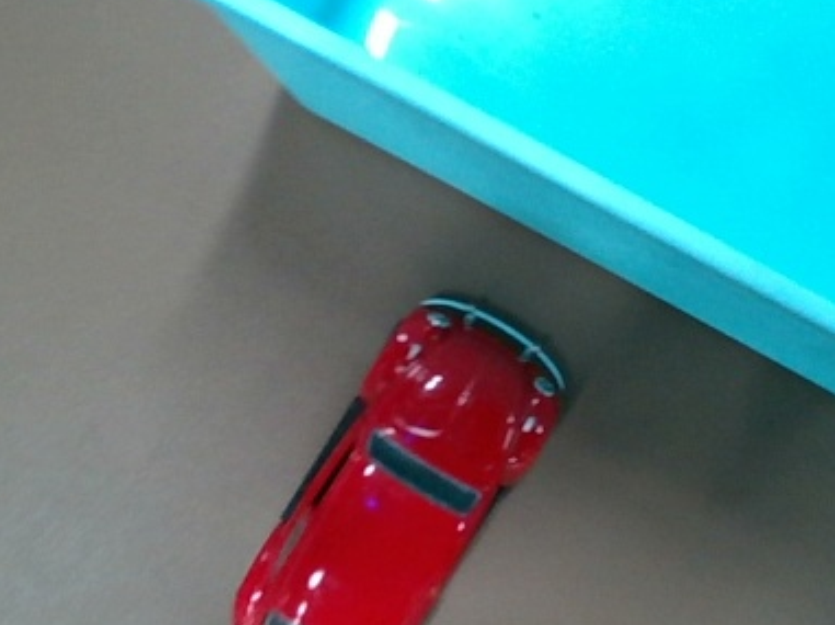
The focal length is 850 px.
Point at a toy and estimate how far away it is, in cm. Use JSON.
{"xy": [450, 419], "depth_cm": 21.2}
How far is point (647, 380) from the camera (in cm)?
23.2
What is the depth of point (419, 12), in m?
0.223
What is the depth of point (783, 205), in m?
0.229
